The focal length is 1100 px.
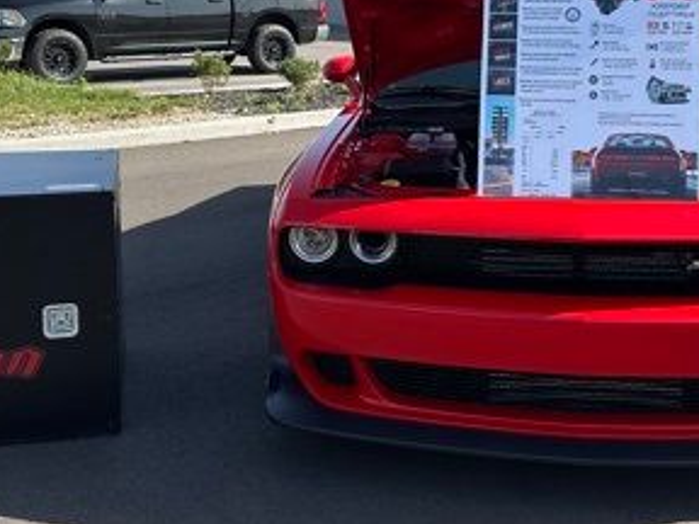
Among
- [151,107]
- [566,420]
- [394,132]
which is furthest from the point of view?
[151,107]

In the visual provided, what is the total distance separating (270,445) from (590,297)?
1.19 metres

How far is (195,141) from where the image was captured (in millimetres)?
9863

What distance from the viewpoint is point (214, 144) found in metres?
9.71

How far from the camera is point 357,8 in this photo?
4001 mm

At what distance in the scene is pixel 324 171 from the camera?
3.54m

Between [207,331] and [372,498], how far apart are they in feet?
5.35

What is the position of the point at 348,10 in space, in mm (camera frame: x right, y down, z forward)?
(-5, -929, 3992)

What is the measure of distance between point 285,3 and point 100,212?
504 inches

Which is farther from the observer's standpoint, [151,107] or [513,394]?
[151,107]

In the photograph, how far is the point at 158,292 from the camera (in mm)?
5252

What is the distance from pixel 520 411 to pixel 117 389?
1.35 meters

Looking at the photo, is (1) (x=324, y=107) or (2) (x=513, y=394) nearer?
(2) (x=513, y=394)

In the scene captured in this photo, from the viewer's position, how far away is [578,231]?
3000 millimetres

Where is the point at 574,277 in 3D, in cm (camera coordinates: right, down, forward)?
(63, 4, 309)

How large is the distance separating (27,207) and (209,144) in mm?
6396

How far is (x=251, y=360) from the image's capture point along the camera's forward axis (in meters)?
4.37

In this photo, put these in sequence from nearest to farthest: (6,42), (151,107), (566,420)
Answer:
(566,420), (151,107), (6,42)

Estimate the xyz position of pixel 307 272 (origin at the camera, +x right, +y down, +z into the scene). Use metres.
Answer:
(-0.12, 0.03, 3.24)

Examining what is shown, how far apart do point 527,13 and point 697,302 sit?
116 centimetres

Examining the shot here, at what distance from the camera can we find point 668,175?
3320mm

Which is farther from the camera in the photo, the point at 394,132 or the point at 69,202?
the point at 394,132

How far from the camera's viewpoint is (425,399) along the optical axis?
3203 mm
